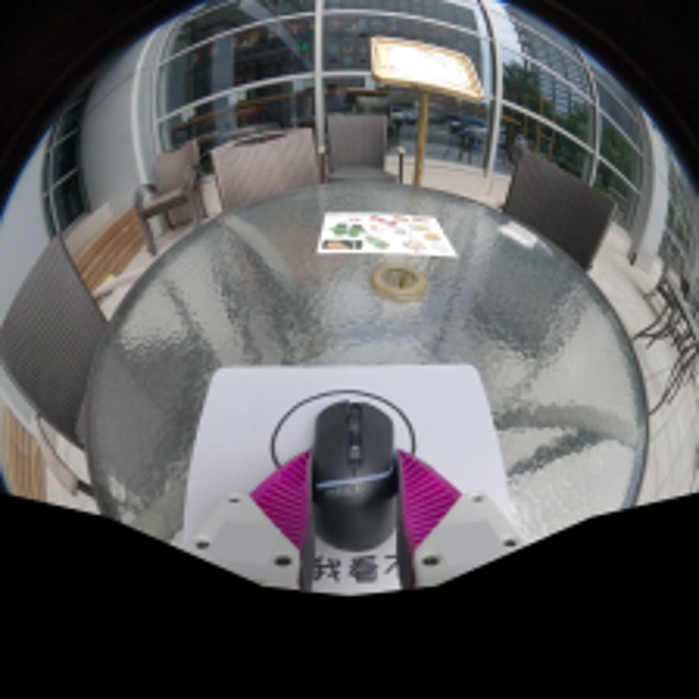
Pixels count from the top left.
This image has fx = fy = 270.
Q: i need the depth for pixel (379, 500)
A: Approx. 5.4 inches
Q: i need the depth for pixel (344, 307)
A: Approx. 12.4 inches
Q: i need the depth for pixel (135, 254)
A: Approx. 83.4 inches
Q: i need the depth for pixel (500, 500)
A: Approx. 6.7 inches
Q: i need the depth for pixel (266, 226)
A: Approx. 18.4 inches
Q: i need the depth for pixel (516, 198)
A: Approx. 35.3 inches
